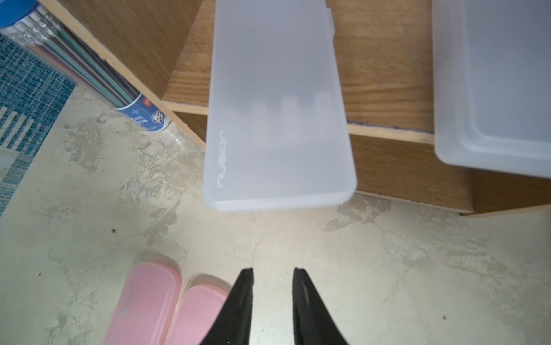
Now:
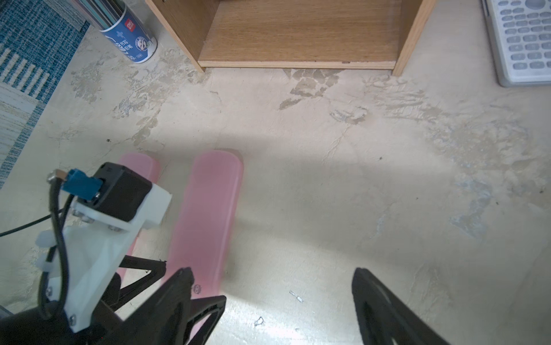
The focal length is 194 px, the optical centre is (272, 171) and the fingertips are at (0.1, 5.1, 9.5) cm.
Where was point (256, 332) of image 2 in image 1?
out of view
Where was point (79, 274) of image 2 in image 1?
out of view
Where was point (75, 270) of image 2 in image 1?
out of view
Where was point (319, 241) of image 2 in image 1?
out of view
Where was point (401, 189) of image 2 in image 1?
out of view
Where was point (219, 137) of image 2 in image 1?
[254, 254]
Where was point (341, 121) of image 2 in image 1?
[397, 260]
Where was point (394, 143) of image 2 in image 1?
[458, 301]
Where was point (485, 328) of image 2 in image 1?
out of view
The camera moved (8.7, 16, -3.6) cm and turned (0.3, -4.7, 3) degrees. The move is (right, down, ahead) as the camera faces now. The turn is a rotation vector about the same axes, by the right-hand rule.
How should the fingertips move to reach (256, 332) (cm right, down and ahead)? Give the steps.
Same point in image 1: out of view, so can't triangulate
Estimated depth ≈ 21.6 cm
Right of the camera ≈ -1.8 cm
Down from the camera ≈ 16.7 cm
From the fingertips = (right, down, depth) - fingertips = (-1.8, 16.7, 21.6) - (0.1, 5.1, 9.5) = (-1.9, 11.6, 12.1) cm
Between the fingers? no
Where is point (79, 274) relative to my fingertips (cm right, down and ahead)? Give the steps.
Same point in image 1: out of view, so can't triangulate
Estimated depth ≈ 12.5 cm
Right of the camera ≈ -12.5 cm
Down from the camera ≈ 6.2 cm
From the fingertips = (right, down, depth) - fingertips = (-12.5, 6.2, 12.5) - (0.1, 5.1, 9.5) = (-12.6, 1.1, 3.0) cm
Between the fingers? no
